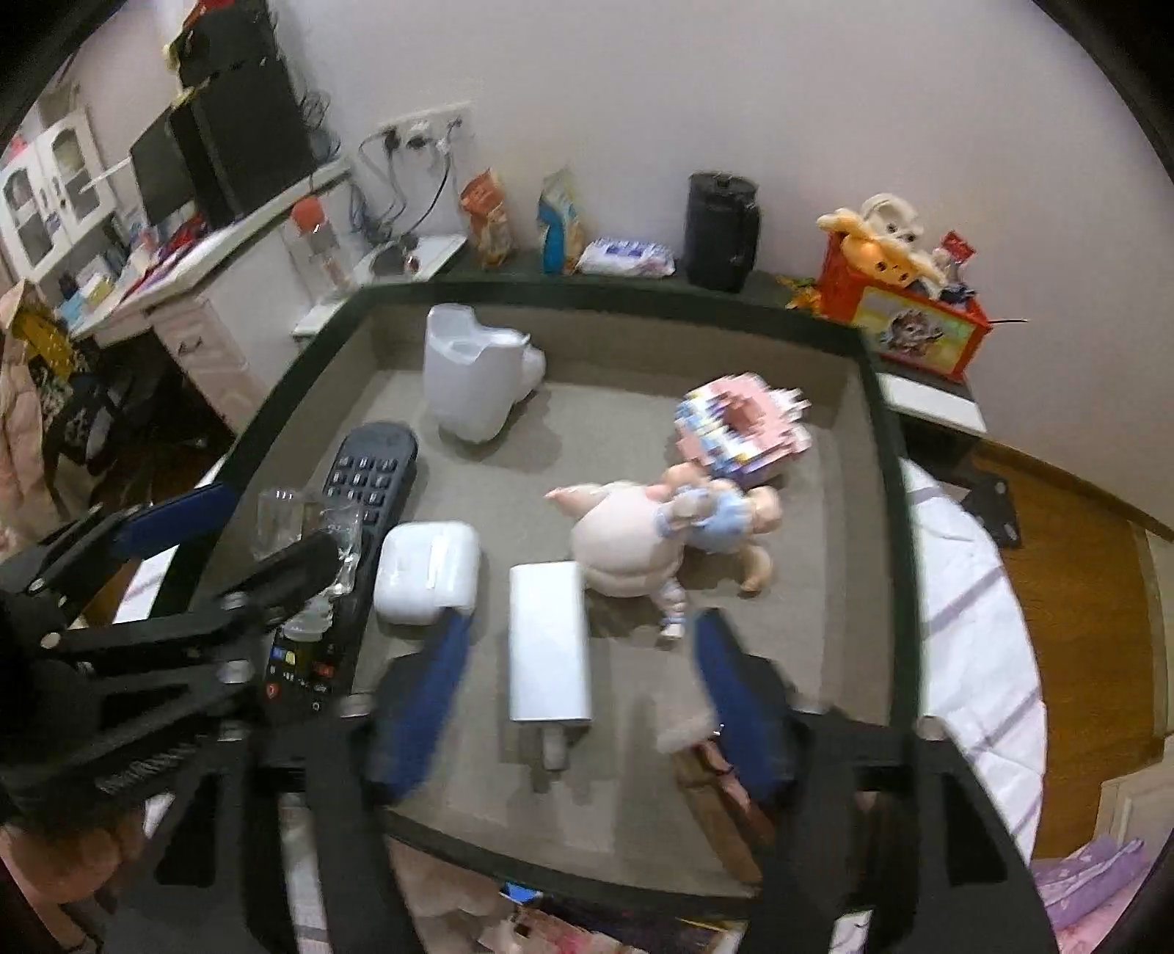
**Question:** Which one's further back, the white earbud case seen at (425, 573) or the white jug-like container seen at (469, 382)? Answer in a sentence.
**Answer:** Between the white earbud case seen at (425, 573) and the white jug-like container seen at (469, 382), the greater distance from the camera belongs to the white jug-like container.

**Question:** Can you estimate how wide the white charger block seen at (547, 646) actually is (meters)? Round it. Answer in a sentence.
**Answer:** A grasp on the white charger block seen at (547, 646) requires a jaw opening of about 0.02 m.

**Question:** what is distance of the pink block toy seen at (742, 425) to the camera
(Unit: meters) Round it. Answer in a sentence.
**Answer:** Looking through the camera, the pink block toy seen at (742, 425) is about 0.18 m away.

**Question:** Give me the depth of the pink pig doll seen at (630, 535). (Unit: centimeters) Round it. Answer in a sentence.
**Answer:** Looking through the camera, the pink pig doll seen at (630, 535) is about 14 cm away.

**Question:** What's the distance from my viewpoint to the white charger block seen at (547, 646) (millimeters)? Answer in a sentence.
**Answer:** The depth of the white charger block seen at (547, 646) is 128 mm.

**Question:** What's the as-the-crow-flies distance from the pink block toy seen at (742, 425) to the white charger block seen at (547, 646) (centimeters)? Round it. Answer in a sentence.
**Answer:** The distance separating the pink block toy seen at (742, 425) and the white charger block seen at (547, 646) is roughly 12 cm.

